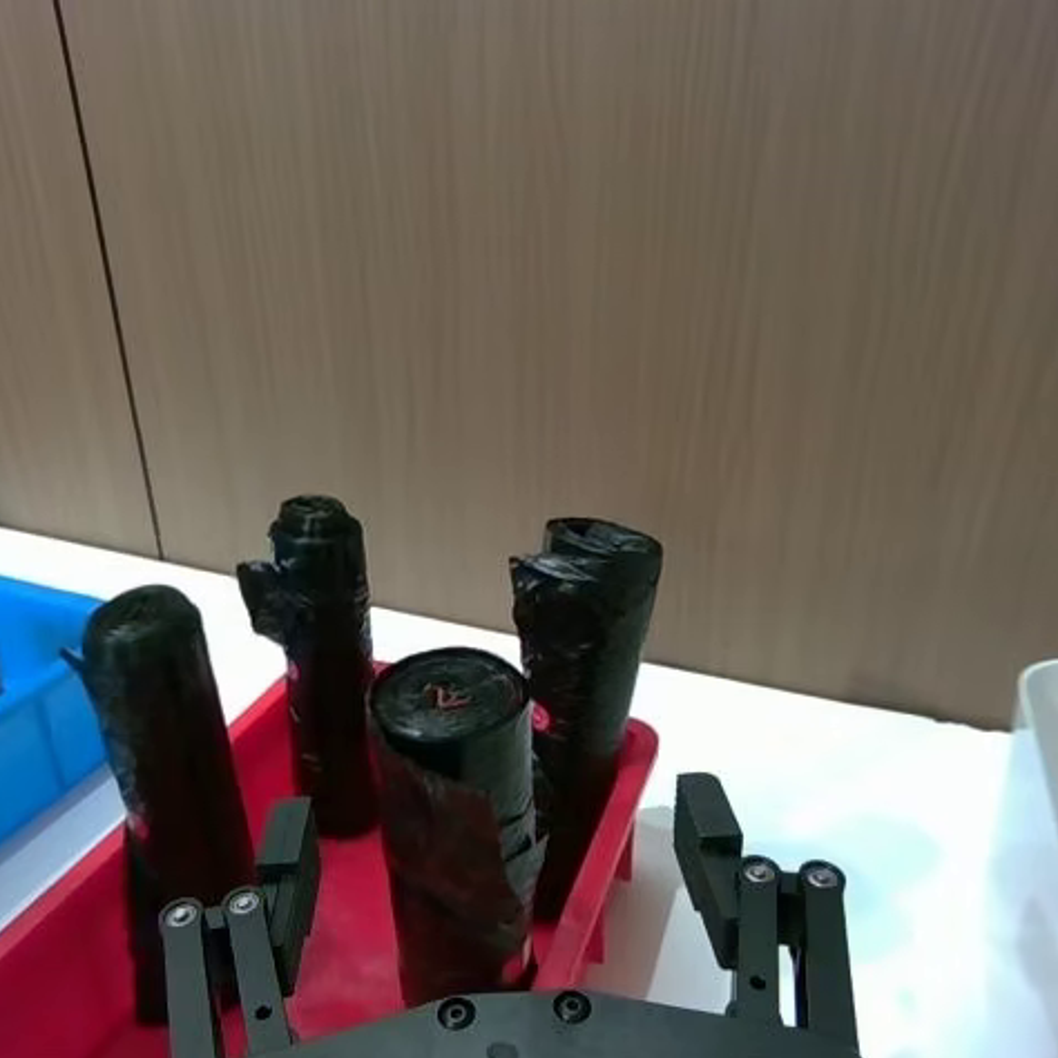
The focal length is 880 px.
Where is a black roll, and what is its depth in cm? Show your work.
Location: (146, 668)
Opposite edges: (125, 810), (237, 790)
Size in pixels = sqrt((237 - 125)^2 + (810 - 790)^2) = 114 px
Physical size: about 3.7 cm
Depth = focal length * physical size / size in pixels = 880 * 3.7 / 114 = 28.6 cm
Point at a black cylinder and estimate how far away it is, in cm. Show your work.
Location: (451, 704)
Opposite edges: (381, 830), (533, 817)
Size in pixels = sqrt((533 - 381)^2 + (830 - 817)^2) = 153 px
Physical size: about 4.2 cm
Depth = focal length * physical size / size in pixels = 880 * 4.2 / 153 = 24.2 cm
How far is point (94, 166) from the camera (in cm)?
58.6
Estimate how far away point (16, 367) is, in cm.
68.9
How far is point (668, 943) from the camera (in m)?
0.364
